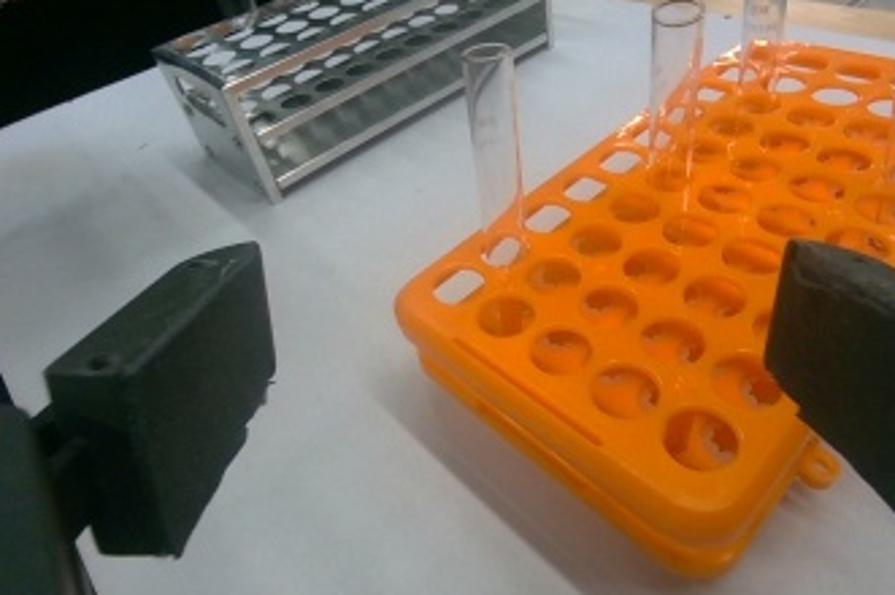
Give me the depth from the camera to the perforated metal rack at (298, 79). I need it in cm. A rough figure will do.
34 cm.
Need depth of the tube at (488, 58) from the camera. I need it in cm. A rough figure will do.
17 cm.
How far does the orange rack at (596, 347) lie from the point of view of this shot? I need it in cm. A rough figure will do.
17 cm.
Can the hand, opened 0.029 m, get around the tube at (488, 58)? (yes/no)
Yes.
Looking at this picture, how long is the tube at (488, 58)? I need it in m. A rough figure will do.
0.07 m.
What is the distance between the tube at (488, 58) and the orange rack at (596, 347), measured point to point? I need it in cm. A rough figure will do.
9 cm.
